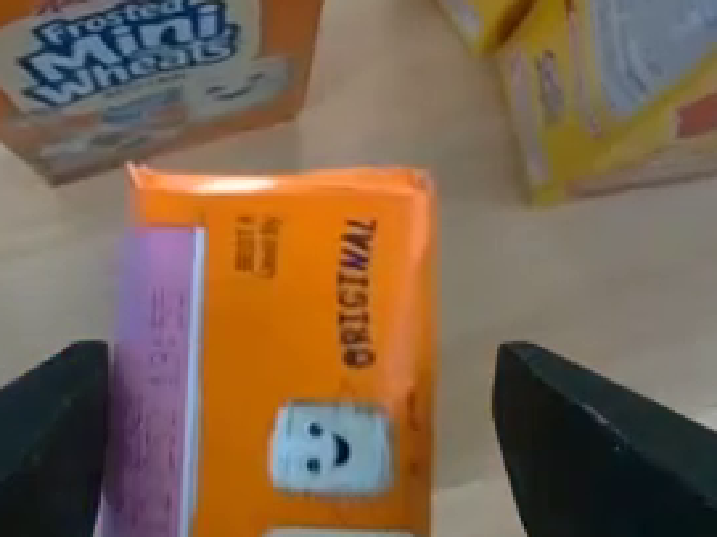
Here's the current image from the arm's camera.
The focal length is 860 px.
### the surface at <41, 48> or the surface at <144, 128> nearer to camera
surface at <41, 48>

### Roughly how far is the orange box at <279, 466> from the surface at <72, 437> in the actual scene? I need it in m. Number only.
0.022

### how far behind the surface at <72, 437>, depth-wise, is the surface at <675, 345>? I need it in m. Number only.
0.148

### Is the orange box at <279, 466> or the surface at <168, 75> the nearer one?
orange box at <279, 466>

### I want to know how far the surface at <168, 75> is from the surface at <675, 345>. I need it in m. Number only.
0.147

